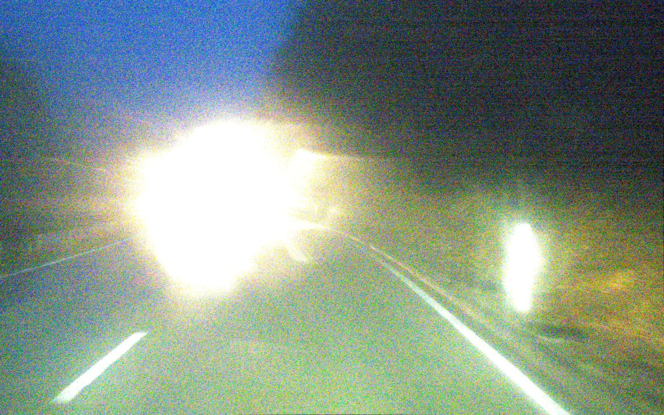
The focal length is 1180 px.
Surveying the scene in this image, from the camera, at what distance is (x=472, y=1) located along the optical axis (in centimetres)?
3338

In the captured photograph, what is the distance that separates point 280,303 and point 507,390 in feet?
22.7

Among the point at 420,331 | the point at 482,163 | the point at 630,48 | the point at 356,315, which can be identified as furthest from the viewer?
the point at 482,163

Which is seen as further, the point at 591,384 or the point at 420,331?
the point at 420,331

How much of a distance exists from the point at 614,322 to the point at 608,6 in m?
14.1

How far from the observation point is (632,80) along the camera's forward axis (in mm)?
22161

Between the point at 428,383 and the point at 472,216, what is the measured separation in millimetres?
24637

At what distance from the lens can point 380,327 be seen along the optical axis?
1329 centimetres

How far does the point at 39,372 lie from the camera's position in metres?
9.67

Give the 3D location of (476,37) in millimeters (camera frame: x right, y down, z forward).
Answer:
(4116, -4622, 33302)

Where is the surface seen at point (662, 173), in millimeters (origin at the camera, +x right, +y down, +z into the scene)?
(5496, -498, 19583)

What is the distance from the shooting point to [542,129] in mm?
29471

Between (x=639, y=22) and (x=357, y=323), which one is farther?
(x=639, y=22)

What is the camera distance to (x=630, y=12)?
2344 centimetres

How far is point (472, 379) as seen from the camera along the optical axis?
9568mm

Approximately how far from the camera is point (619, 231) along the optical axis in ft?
64.2

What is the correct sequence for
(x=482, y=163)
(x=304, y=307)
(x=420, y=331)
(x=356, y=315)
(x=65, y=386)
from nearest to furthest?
1. (x=65, y=386)
2. (x=420, y=331)
3. (x=356, y=315)
4. (x=304, y=307)
5. (x=482, y=163)

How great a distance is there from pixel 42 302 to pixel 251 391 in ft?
23.6

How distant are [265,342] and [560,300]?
4.86 m

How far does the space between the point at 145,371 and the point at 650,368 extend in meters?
4.25

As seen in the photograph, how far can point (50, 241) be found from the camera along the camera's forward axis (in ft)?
90.1

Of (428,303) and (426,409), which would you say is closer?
(426,409)

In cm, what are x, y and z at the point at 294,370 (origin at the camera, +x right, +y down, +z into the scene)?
(-30, 140, 998)
